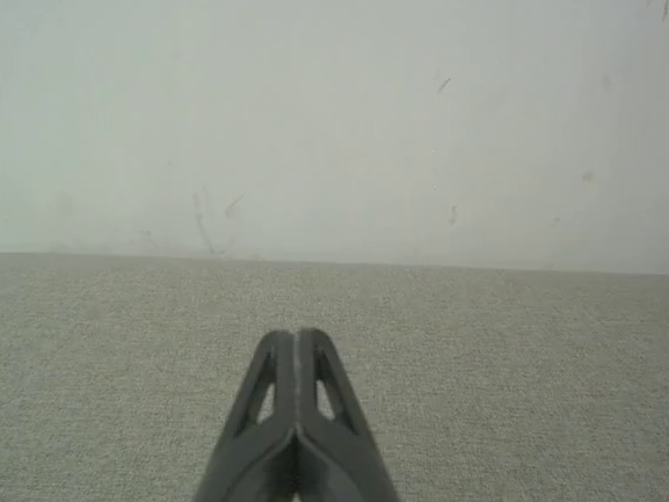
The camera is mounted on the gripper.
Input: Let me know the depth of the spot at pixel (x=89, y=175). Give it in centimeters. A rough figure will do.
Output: ~58 centimeters
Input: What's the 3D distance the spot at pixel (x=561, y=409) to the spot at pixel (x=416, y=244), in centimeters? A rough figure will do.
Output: ~32 centimeters
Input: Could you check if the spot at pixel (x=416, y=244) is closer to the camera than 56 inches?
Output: Yep
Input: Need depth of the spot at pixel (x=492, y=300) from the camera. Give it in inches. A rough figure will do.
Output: ~16 inches
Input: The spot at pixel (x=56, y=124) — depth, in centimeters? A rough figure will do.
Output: ~56 centimeters
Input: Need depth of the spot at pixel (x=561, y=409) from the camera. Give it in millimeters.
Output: ~309 millimeters
